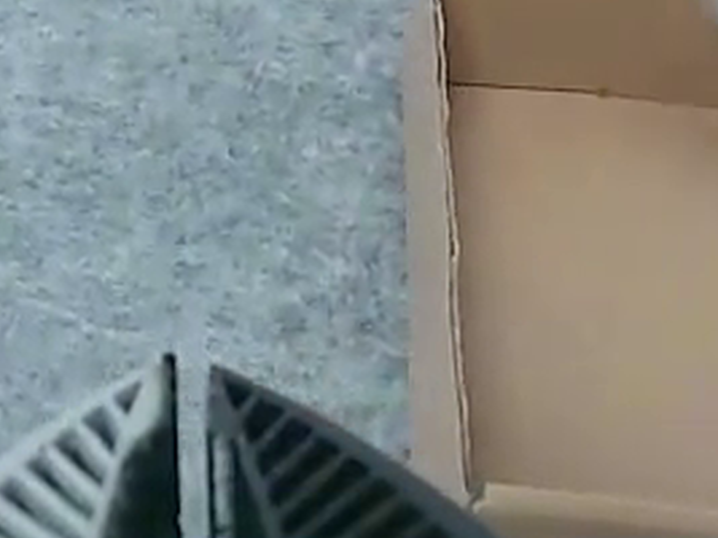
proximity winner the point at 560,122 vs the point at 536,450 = point at 536,450
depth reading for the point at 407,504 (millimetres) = 105
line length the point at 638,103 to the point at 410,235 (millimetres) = 93
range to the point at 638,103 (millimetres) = 340
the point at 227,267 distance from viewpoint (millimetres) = 293
